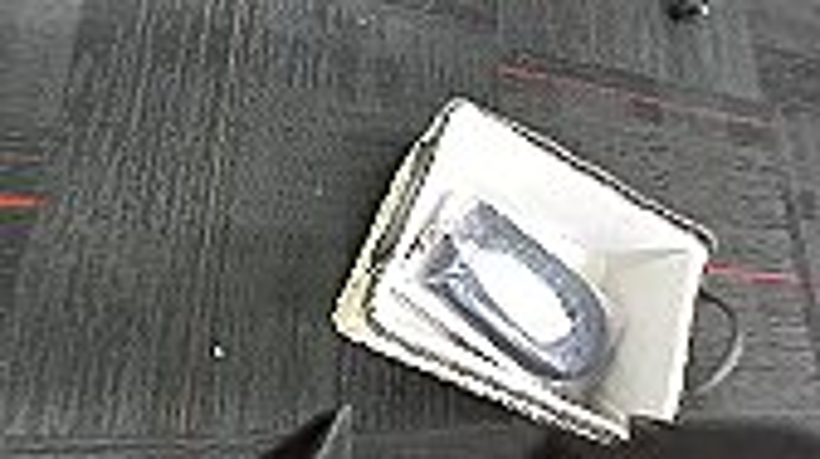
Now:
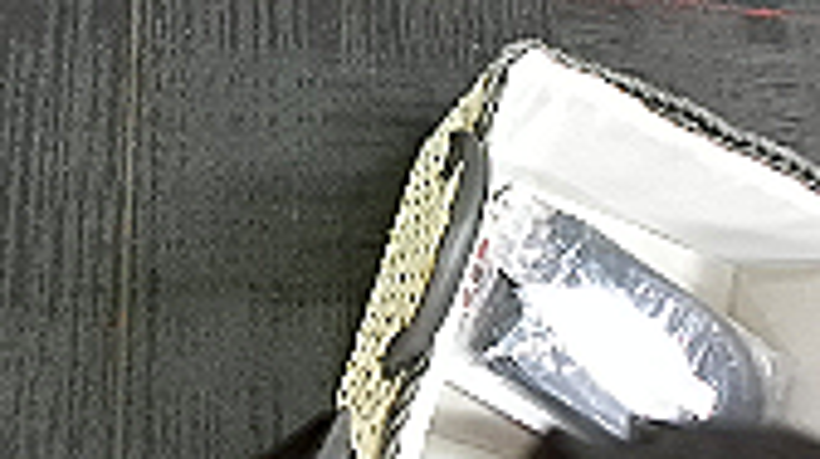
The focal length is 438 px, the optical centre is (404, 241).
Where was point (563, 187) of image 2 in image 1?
[495, 194]
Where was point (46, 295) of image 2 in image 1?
[161, 222]
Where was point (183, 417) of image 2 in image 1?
[236, 307]
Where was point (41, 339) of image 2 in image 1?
[156, 248]
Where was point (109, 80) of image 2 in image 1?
[211, 97]
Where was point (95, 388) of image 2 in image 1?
[184, 282]
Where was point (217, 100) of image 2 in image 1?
[277, 116]
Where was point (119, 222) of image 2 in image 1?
[208, 184]
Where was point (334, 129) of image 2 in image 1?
[347, 143]
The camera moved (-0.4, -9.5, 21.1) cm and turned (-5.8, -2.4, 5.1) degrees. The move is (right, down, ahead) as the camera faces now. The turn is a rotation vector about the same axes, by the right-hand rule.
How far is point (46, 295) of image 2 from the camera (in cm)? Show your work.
In image 1: (161, 222)
Lens distortion: small
Without the rotation = (161, 222) rotated by (5.8, 2.4, -5.1) degrees = (180, 199)
Parallax in x = 180 − 46 = 134 px
Pixels from centre = 180 − 404 = -224 px
Depth = (focal length × move right − pixels from centre × move ahead) / parallax = (438 × (-0.4) − (-224) × 21.1) / 134 = (-175.2 − (-4726.4)) / 134 = 4551.2 / 134 = 34.0 cm
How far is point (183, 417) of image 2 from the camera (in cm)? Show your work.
In image 1: (236, 307)
Lens distortion: small
Without the rotation = (236, 307) rotated by (5.8, 2.4, -5.1) degrees = (263, 275)
Parallax in y = 275 − 417 = -142 px
Pixels from centre = 275 − 241 = 34 px
Depth = (focal length × move down − pixels from centre × move ahead) / parallax = (438 × (-9.5) − 34 × 21.1) / (-142) = (-4161 − 717.4) / (-142) = -4878.4 / (-142) = 34.4 cm
